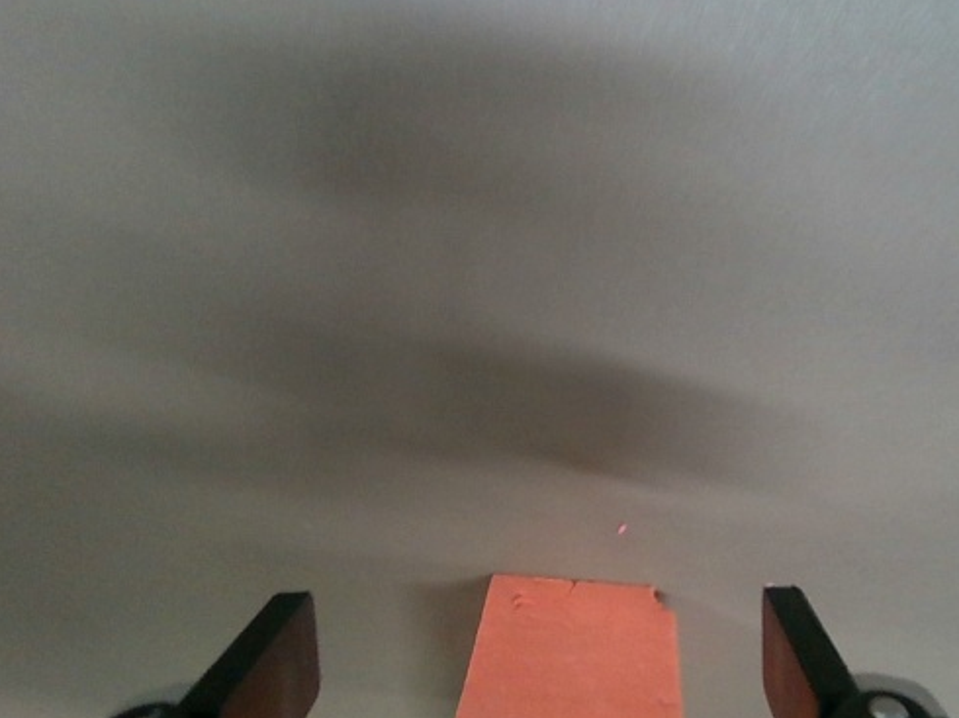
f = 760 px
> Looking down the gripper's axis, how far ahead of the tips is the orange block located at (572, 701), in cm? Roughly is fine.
3
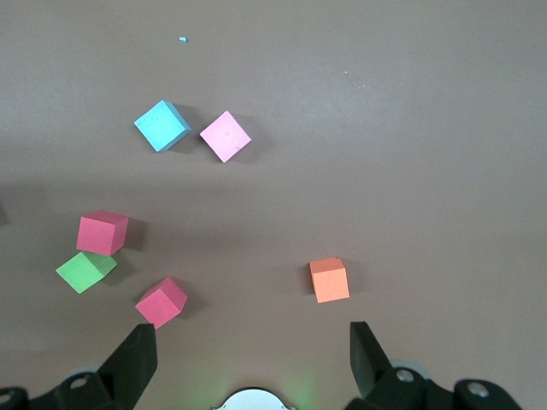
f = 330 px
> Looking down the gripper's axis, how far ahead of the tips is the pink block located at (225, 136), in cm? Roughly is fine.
40
